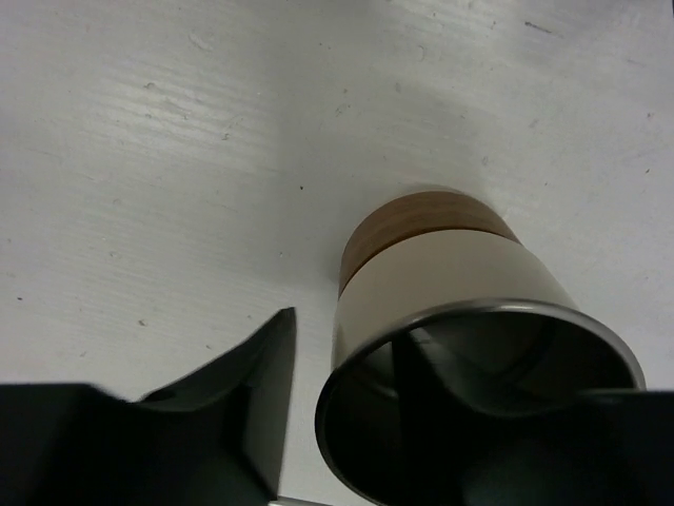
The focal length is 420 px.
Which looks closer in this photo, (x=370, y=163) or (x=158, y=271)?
(x=370, y=163)

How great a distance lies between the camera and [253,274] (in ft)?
0.569

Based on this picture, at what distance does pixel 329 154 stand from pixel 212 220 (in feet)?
0.173

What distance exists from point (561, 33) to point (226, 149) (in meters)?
0.116

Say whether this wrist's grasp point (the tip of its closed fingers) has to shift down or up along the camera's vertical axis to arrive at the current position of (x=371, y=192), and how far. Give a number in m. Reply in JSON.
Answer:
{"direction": "up", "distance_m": 0.043}

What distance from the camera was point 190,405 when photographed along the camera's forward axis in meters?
0.062

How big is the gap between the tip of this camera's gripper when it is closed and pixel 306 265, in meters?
0.030

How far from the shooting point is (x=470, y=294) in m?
0.098

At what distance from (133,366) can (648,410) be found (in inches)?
8.45

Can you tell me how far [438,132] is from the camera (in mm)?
143

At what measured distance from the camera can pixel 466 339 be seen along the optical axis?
0.160 m

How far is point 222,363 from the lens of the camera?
0.092 metres

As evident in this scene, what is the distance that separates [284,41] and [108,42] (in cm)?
5.6

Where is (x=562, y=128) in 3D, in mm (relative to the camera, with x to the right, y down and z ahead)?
(75, -45, 142)

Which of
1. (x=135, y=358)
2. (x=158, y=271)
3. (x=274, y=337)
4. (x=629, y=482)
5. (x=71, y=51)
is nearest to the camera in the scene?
(x=629, y=482)

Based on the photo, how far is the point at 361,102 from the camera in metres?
0.139

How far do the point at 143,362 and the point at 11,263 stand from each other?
7.0 centimetres

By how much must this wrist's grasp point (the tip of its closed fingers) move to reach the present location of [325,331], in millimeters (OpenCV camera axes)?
(-7, 15, 39)

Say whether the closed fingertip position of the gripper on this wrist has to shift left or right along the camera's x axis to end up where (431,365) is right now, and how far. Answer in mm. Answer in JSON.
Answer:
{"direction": "right", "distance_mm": 20}

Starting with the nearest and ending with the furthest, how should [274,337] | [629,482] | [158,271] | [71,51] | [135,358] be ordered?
[629,482] → [274,337] → [71,51] → [158,271] → [135,358]

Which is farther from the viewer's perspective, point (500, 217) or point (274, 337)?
point (500, 217)

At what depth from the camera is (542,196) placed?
0.155m

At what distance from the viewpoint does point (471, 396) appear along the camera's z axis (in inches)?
2.72

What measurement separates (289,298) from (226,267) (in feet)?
0.096

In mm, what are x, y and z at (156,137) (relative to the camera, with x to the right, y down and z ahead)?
(-66, -43, 145)

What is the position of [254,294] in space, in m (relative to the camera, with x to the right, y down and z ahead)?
(-0.039, 0.015, 0.179)
